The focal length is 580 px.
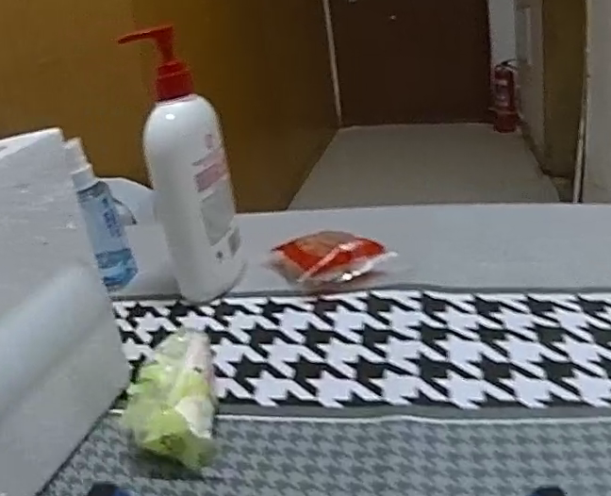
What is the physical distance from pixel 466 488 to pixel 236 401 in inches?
5.47

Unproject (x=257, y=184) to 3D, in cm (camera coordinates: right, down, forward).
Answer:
(-19.0, -25.7, 230.7)

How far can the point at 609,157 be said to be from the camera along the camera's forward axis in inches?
65.14

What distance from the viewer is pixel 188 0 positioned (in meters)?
1.670

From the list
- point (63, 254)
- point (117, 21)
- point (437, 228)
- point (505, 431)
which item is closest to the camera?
point (505, 431)

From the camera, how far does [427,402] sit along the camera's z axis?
290 millimetres

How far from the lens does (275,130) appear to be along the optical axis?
2.561m

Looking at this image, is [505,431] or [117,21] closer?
[505,431]

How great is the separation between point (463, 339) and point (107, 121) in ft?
4.604

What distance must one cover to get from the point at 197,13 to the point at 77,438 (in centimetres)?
171.5

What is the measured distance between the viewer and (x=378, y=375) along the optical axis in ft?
1.039

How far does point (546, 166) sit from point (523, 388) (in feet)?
8.981

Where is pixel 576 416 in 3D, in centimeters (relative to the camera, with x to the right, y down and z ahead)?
(13.8, 8.2, 26.2)

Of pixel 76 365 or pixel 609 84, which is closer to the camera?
pixel 76 365

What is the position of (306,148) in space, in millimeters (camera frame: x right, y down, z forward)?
(6, -535, 3077)

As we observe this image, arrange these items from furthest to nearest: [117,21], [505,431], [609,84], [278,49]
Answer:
[278,49] > [609,84] > [117,21] > [505,431]

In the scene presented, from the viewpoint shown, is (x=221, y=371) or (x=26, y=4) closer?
(x=221, y=371)

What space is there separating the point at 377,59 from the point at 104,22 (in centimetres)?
265.5

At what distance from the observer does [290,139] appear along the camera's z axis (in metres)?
2.815

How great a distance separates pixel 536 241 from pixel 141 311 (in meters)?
0.315

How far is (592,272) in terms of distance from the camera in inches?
15.24

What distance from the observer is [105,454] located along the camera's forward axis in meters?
0.286

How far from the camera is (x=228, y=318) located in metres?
0.398
